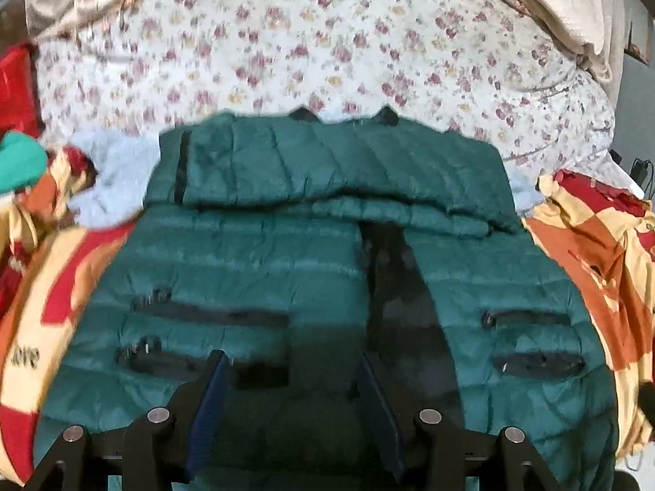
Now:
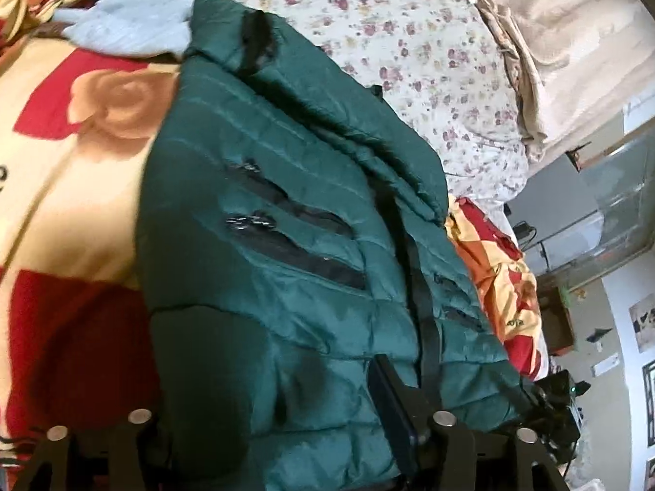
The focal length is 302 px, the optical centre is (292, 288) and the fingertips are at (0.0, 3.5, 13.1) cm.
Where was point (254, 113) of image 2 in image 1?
[192, 233]
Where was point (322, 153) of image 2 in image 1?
[280, 234]
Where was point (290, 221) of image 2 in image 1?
[190, 332]
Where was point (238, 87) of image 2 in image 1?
[178, 216]
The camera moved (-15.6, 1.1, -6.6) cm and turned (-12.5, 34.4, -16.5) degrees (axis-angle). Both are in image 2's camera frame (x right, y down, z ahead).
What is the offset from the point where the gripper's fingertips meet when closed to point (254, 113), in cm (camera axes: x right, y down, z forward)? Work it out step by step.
In image 1: (192, 233)
Lens distortion: large, but it has little effect on this depth
With the camera's turn undone = (192, 233) rotated by (12.5, -34.4, 16.5) degrees = (-78, 21)
Disparity in x = -78 - 254 = -332 px
Pixels from centre = -78 - 292 = -370 px
Depth = (focal length * move right - pixels from centre * move ahead) / disparity = (302 * (-15.6) - (-370) * (-6.6)) / (-332) = (-4711.2 - 2442) / (-332) = -7153.2 / (-332) = 21.5 cm
Right of the camera: about -3.1 cm
Down from the camera: about -14.2 cm
From the fingertips = (right, down, depth) - fingertips = (-3.1, -14.2, 21.5) - (0.0, 3.5, 13.1) = (-3.1, -17.7, 8.4) cm
Would closing now pinch that exact spot? no
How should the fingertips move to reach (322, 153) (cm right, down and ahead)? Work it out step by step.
In image 1: (280, 234)
Lens distortion: small
With the camera's turn undone = (280, 234) rotated by (12.5, -34.4, 16.5) degrees = (95, 105)
Disparity in x = 95 - 322 = -227 px
Pixels from centre = 95 - 292 = -197 px
Depth = (focal length * move right - pixels from centre * move ahead) / disparity = (302 * (-15.6) - (-197) * (-6.6)) / (-227) = (-4711.2 - 1300.2) / (-227) = -6011.4 / (-227) = 26.5 cm
Right of the camera: about 2.8 cm
Down from the camera: about -12.8 cm
From the fingertips = (right, down, depth) - fingertips = (2.8, -12.8, 26.5) - (0.0, 3.5, 13.1) = (2.8, -16.3, 13.4) cm
Would closing now pinch that exact spot? no
